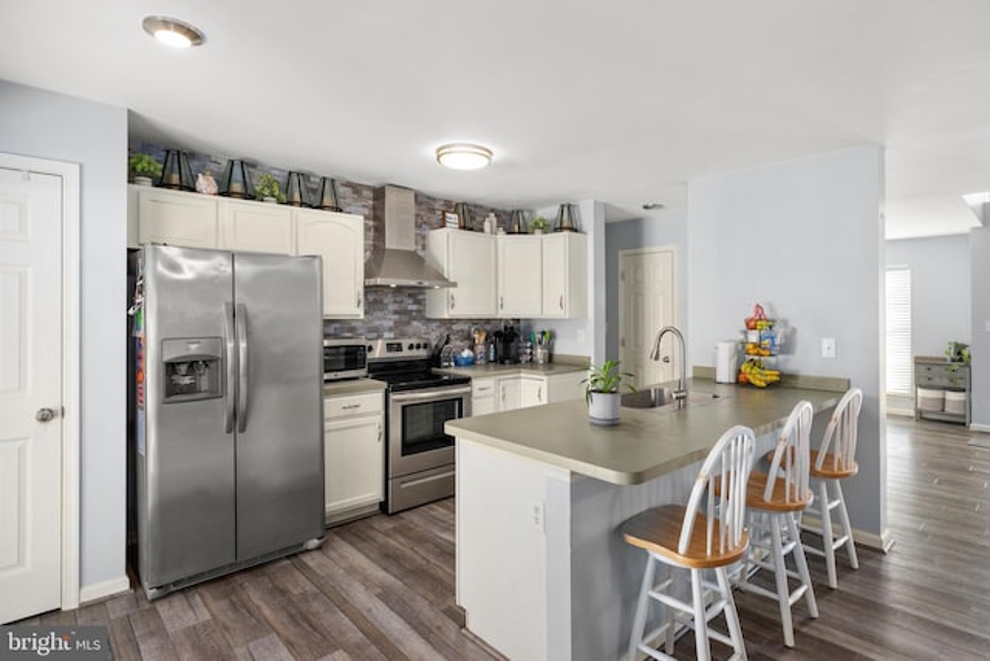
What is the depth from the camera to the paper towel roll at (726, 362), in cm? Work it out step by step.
Edges: (727, 340), (726, 383)
True size across the view ≈ 29.2 cm
Size in the image = √((727 - 726)² + (383 - 340)²) = 43 px
Focal length ≈ 530 px
Depth = focal length × true size / size in the image = 530 × 29.2 / 43 = 359.9 cm
